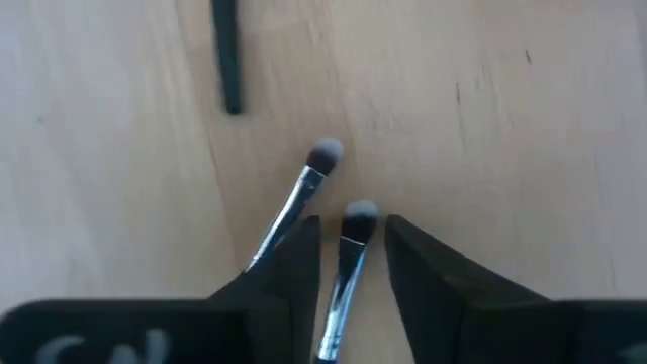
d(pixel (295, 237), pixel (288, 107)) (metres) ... 0.05
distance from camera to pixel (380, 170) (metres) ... 0.11
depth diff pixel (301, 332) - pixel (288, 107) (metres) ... -0.04
